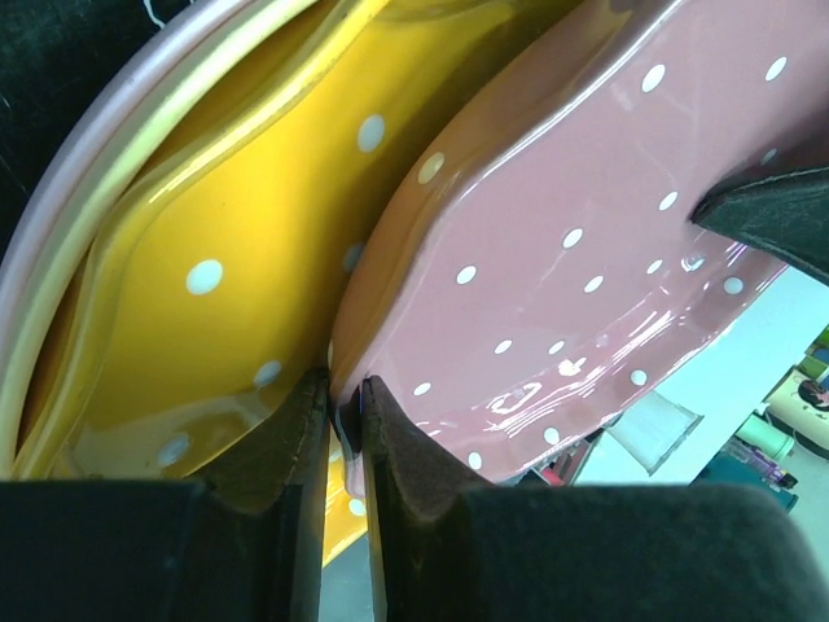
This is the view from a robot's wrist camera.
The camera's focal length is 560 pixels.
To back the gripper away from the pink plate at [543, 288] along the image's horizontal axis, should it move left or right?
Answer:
left
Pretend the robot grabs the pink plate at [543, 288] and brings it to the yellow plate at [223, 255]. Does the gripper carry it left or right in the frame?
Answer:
left
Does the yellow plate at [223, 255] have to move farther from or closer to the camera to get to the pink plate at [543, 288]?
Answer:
farther
